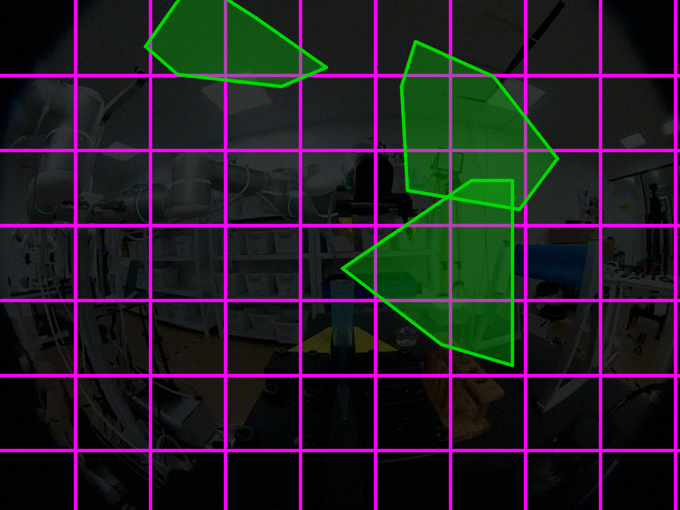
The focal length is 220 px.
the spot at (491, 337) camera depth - 0.504 m
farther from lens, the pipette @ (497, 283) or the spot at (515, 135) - The spot at (515, 135)
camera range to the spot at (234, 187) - 0.647 m
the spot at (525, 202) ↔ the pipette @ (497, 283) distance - 3.040 m
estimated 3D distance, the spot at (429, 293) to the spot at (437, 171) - 1.118 m
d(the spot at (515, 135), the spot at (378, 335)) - 3.609 m
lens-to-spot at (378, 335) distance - 0.649 m
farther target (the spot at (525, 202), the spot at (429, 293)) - The spot at (525, 202)
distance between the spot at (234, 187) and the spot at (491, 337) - 0.910 m
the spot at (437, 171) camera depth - 1.729 m
